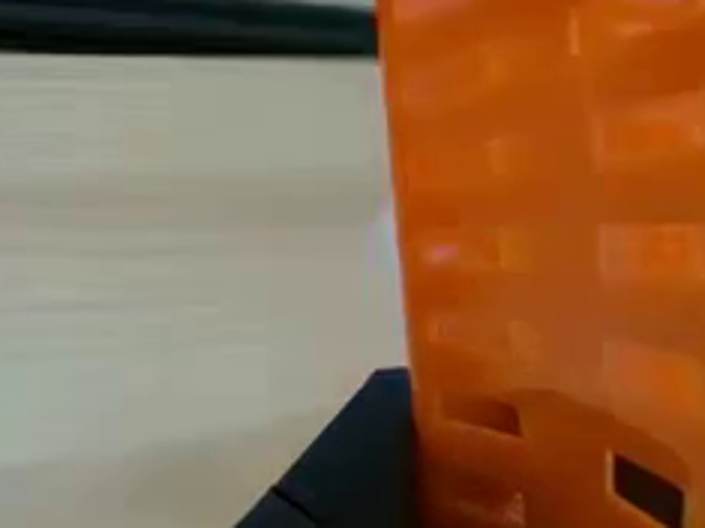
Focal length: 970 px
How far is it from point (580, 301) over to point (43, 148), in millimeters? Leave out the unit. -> 249
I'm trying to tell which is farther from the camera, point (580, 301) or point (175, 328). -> point (175, 328)
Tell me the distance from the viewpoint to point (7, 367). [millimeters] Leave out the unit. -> 266
